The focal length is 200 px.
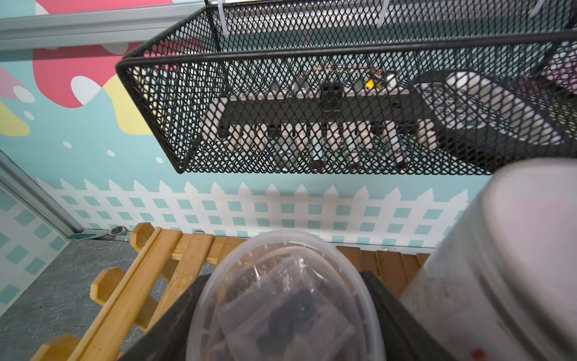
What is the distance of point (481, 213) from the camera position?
65 millimetres

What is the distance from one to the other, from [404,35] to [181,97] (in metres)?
0.235

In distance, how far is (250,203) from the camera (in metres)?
0.457

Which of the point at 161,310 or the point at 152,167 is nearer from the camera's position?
the point at 161,310

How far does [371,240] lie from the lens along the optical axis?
0.504m

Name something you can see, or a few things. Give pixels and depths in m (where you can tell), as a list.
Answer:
- clear tub (281, 306)
- white-lidded jar (514, 250): 0.055 m

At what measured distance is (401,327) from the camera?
0.210 feet

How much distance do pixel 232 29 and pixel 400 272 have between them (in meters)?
0.278

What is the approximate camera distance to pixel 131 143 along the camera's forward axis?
0.383 metres

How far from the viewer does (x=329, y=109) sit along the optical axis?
0.571 ft

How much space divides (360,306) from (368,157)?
4.36 inches

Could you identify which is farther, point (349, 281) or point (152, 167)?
point (152, 167)

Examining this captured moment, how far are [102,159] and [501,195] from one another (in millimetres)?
562

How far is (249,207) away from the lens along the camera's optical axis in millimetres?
464

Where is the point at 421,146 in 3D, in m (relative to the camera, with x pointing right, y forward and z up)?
(0.110, 0.161, 0.021)

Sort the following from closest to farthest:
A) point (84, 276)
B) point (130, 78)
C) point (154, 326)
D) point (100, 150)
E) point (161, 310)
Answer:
point (154, 326) → point (130, 78) → point (161, 310) → point (100, 150) → point (84, 276)

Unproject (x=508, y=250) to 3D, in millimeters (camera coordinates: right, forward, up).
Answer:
(61, 55, -19)

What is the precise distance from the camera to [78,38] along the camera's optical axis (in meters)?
0.250
